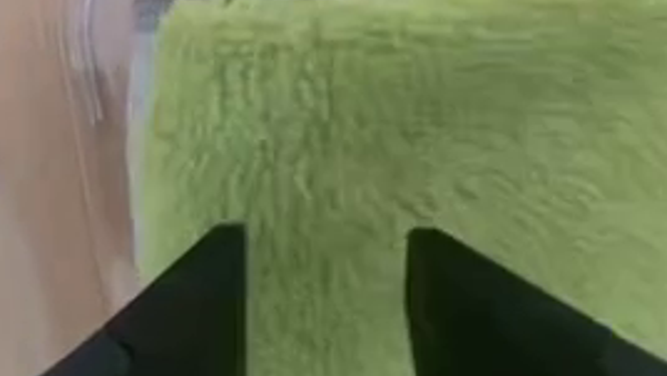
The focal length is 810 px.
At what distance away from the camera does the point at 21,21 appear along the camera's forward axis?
0.153 meters

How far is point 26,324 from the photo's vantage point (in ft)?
0.544

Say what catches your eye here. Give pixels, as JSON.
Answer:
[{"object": "lime green microfiber towel", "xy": [456, 150]}]

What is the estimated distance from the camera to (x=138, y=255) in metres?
0.160

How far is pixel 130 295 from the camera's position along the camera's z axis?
0.547ft

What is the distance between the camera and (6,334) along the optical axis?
0.166 meters

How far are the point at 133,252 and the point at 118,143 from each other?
0.023 meters

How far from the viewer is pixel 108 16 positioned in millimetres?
154

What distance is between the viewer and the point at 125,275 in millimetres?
166

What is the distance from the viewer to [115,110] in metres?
0.159

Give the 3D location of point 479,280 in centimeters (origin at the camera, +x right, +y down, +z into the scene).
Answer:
(1.7, 1.1, 9.8)

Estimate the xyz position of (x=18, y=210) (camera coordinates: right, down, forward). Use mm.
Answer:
(-65, 5, 161)
